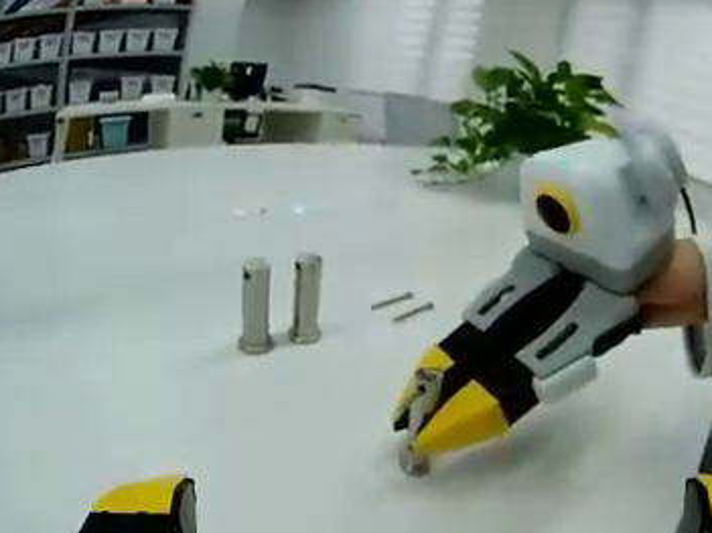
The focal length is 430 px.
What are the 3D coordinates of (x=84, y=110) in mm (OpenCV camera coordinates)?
(-2110, -1191, 2631)

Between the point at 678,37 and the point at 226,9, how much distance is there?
16.652 feet

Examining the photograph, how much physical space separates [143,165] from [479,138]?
76.0 cm

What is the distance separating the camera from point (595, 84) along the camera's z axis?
80.6cm

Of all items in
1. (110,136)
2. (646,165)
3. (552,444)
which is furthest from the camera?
(110,136)

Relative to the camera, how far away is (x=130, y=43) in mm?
4171

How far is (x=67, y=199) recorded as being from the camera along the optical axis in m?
0.582

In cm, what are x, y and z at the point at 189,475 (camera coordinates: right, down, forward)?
(-9.1, 10.5, 19.4)

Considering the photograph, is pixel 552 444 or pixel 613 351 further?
pixel 613 351

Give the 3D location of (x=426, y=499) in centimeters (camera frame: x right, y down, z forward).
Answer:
(3.3, 12.1, 19.7)

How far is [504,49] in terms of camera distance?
2717 millimetres

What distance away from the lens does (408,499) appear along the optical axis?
0.197 meters

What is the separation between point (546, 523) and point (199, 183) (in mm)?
714

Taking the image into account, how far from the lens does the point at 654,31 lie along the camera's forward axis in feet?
5.983

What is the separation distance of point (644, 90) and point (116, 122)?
5.103 metres

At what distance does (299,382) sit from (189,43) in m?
5.638

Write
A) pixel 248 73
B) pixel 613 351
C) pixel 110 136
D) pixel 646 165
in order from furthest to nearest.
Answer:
pixel 110 136 → pixel 248 73 → pixel 613 351 → pixel 646 165

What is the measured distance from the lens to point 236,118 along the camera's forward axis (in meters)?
3.912

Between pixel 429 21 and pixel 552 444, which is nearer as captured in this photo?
pixel 552 444

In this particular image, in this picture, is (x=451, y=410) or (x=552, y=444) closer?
(x=451, y=410)

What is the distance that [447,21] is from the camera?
3100 millimetres

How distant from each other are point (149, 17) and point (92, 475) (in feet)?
18.503

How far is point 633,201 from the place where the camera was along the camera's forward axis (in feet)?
0.538
